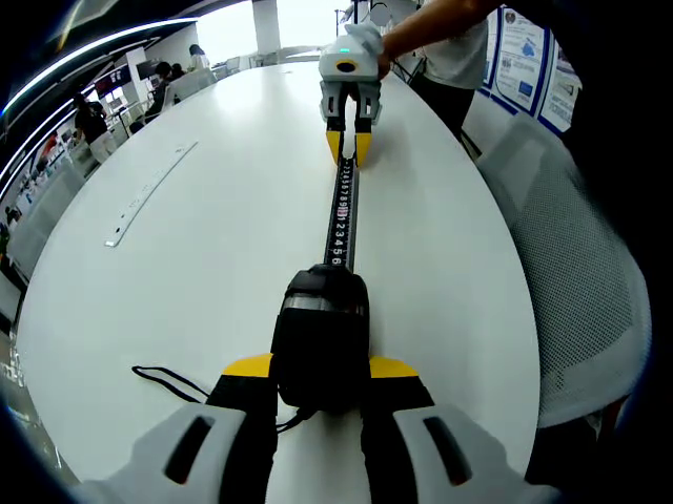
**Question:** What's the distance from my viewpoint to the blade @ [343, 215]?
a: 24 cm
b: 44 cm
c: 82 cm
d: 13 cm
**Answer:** a

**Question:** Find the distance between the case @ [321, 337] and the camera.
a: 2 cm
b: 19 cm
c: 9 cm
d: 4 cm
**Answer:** c

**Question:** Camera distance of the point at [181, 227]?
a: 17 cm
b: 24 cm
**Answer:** b

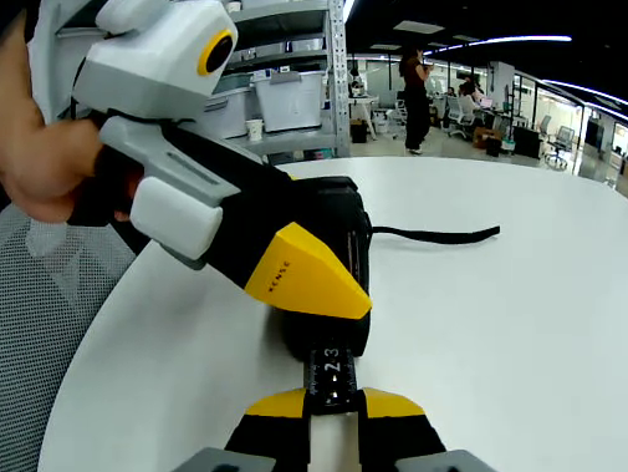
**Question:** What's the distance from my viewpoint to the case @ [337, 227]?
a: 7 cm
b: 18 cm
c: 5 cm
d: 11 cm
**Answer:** d

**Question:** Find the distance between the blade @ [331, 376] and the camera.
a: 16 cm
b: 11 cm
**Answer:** b

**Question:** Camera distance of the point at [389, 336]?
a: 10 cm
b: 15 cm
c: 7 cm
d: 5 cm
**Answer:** b

